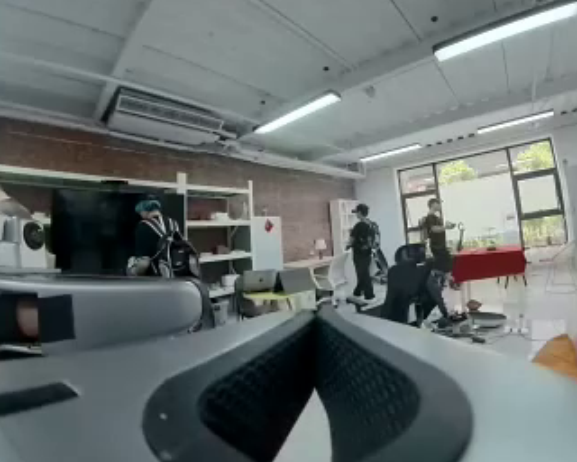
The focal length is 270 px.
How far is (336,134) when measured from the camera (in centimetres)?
441.8

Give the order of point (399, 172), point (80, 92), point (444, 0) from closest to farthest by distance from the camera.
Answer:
1. point (444, 0)
2. point (80, 92)
3. point (399, 172)

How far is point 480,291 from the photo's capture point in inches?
148.11

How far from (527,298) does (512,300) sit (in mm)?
210

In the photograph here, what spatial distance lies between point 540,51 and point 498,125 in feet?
4.90

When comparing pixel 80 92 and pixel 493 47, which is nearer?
pixel 493 47

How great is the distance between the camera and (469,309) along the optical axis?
10.111ft

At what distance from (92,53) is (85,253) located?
1.88 m

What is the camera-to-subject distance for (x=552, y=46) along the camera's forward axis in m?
1.59

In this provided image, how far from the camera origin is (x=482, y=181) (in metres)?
4.64

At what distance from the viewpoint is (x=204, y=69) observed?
2.39 m

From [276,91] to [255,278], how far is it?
2.10 meters

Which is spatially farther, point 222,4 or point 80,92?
point 80,92

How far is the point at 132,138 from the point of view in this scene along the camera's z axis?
3116mm

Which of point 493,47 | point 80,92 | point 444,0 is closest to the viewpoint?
point 444,0

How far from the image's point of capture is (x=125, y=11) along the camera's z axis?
1473 millimetres

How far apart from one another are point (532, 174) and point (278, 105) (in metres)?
5.10

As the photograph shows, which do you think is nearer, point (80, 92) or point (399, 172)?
point (80, 92)

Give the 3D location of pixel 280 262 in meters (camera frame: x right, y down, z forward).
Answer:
(-0.123, 0.471, 4.098)

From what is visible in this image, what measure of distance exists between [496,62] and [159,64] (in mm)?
3597

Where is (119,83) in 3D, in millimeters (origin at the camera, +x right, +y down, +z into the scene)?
(-1662, -1319, 2171)

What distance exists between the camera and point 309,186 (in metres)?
5.52

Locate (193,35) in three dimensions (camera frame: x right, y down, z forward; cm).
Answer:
(-85.0, -159.3, 187.2)
